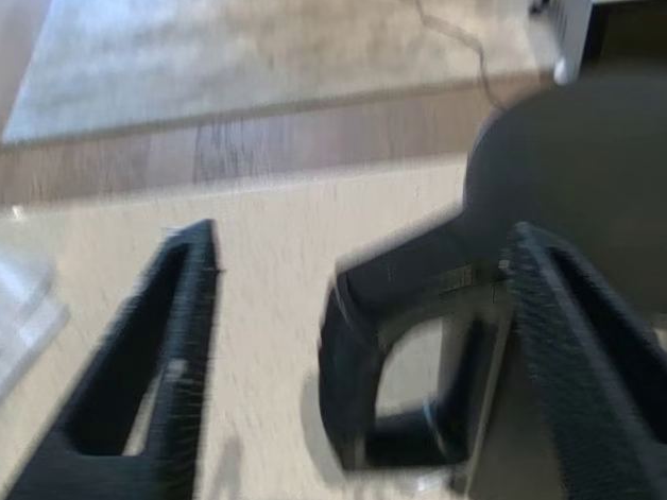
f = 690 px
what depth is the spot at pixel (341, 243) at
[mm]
491
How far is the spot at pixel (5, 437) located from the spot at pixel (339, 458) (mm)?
249
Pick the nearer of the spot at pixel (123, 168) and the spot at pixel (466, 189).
spot at pixel (466, 189)
